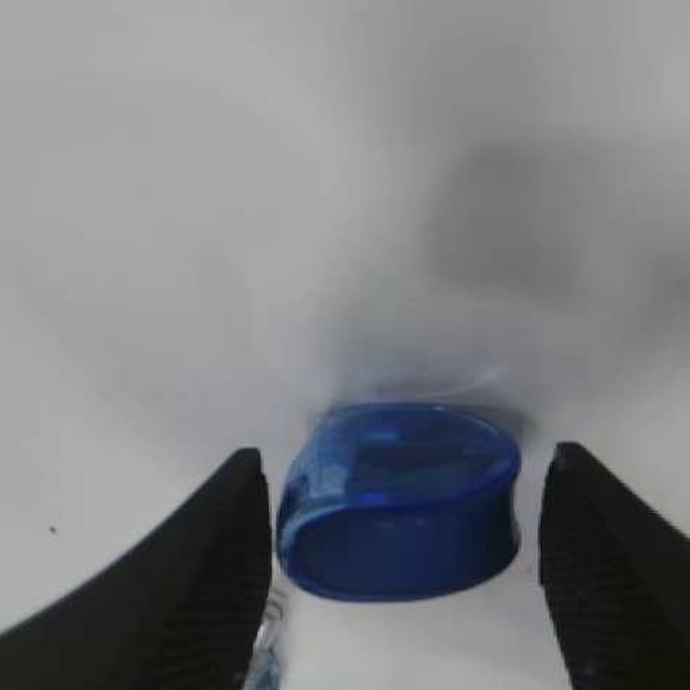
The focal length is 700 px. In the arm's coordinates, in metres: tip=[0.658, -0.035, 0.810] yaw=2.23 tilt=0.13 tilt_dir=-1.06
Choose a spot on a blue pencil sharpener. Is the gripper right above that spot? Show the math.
Blue pencil sharpener: pixel (401, 498)
Going straight down, the gripper lands at: (401, 464)
Offset right in the image ≈ 0.002 m
Offset up in the image ≈ 0.005 m (measured in the arm's xy plane; from this camera angle, the point appears below the landing spot)
Image right, in the arm's axes = (cos(yaw), sin(yaw)) = (cos(2.23), sin(2.23)) = (-0.612, 0.790)
Image up, in the arm's axes = (-sin(yaw), cos(yaw)) = (-0.790, -0.612)
Move = offset right · image right + offset up · image up = 0.002 · (-0.612, 0.790) + 0.005 · (-0.790, -0.612) = (-0.005, -0.001) m
Target = tip + move = (0.658, -0.035) + (-0.005, -0.001) = (0.653, -0.036) m
Length of the move = √((-0.005)² + (-0.001)²) = 0.005 m
Lined up (within 0.02 m)? 0.005 < 0.02, so yes
